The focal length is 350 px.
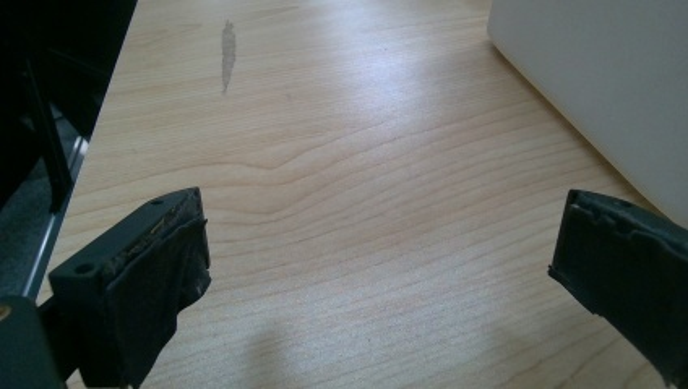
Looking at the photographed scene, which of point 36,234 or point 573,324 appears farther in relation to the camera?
point 36,234

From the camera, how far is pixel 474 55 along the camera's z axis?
0.205 metres

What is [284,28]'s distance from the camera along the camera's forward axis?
0.784 feet

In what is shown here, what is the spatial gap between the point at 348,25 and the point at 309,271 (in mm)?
182

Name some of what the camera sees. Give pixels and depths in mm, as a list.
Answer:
- tub (601, 89): 142 mm

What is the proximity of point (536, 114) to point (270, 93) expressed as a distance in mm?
136

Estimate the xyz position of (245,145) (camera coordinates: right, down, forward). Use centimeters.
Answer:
(-4.7, -2.4, 16.7)

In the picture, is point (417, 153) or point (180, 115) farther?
point (180, 115)

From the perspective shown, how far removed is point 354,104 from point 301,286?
10.1 centimetres

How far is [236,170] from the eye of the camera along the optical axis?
156mm

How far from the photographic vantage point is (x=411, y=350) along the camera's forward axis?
10.5cm

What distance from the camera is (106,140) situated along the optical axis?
0.574ft

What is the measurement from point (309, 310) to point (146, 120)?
5.41 inches

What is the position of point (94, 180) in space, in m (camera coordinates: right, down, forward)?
(-0.112, -0.006, 0.158)

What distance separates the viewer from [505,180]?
14.5cm

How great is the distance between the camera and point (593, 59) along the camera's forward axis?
0.466ft

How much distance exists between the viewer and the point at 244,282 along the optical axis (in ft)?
0.400

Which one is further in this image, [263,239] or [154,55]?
[154,55]
